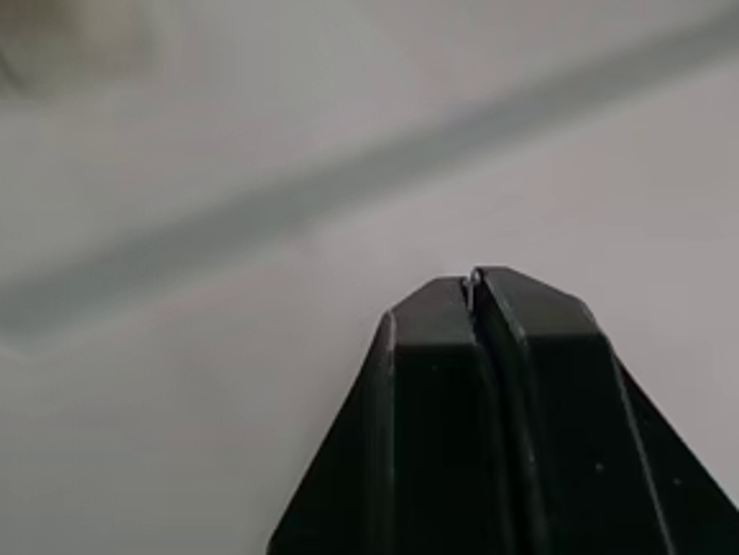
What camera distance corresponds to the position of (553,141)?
0.126 meters

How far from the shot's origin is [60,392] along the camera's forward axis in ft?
0.338

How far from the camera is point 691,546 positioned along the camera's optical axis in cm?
6.3

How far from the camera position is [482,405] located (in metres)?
0.072

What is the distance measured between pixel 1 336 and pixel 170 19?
0.049 metres

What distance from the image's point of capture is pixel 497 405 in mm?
72

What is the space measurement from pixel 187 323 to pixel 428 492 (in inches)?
1.84

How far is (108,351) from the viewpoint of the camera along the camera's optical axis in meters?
0.105

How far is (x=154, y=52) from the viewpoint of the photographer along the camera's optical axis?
129mm

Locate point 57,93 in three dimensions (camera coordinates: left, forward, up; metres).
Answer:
(0.038, 0.125, 0.023)

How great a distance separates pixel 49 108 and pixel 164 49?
0.016m

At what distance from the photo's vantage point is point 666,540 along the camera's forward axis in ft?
0.205

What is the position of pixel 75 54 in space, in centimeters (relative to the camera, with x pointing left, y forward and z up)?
(3.7, 12.9, 2.8)

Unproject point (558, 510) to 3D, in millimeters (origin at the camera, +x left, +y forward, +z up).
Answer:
(-12, 63, -14)

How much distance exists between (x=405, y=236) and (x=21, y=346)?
41 mm

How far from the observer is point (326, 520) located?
6.6 cm
